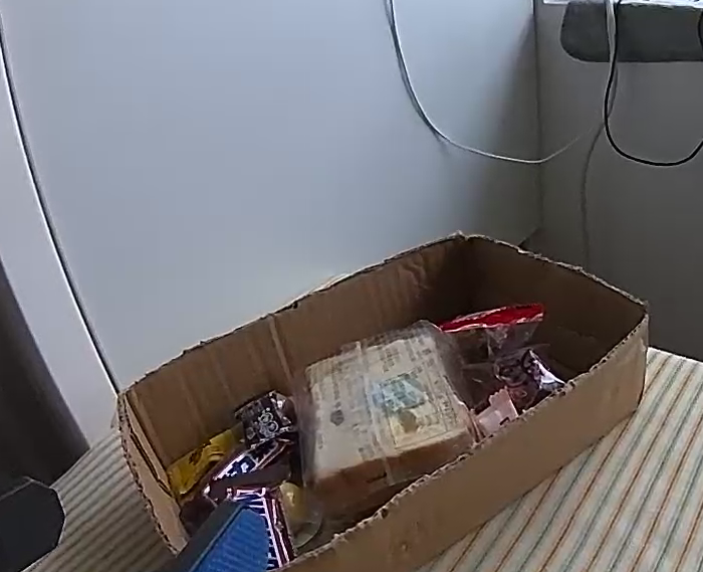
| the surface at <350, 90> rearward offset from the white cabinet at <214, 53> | 108 mm |
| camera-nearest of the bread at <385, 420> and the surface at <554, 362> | the bread at <385, 420> |
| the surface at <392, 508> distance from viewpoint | 223 mm |
